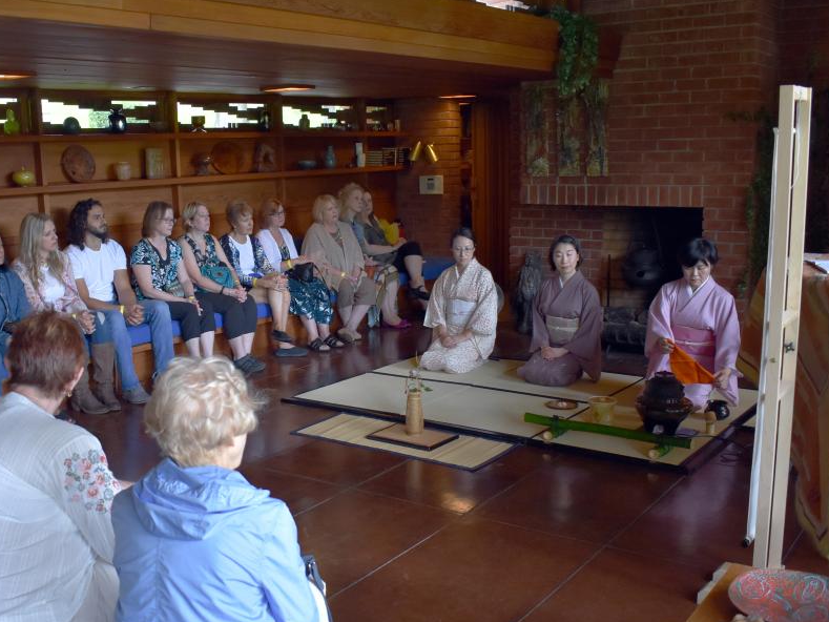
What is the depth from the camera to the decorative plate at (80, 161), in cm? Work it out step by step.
Opposite edges: (78, 144), (78, 183)
Physical size across the line of sight ≈ 28.4 cm
Apparent size = 183 − 144 = 39 px
Focal length ≈ 1000 px
Distance from the camera = focal length × physical size / apparent size = 1000 × 28.4 / 39 = 728.2 cm
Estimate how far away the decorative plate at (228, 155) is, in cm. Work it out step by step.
Opposite edges: (210, 156), (246, 156)
Physical size across the line of sight ≈ 30.4 cm
Apparent size = 246 − 210 = 36 px
Distance from the camera = focal length × physical size / apparent size = 1000 × 30.4 / 36 = 844.4 cm
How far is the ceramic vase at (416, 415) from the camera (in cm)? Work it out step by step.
Opposite edges: (415, 389), (415, 435)
Physical size across the line of sight ≈ 24.5 cm
Apparent size = 435 − 389 = 46 px
Distance from the camera = focal length × physical size / apparent size = 1000 × 24.5 / 46 = 532.6 cm
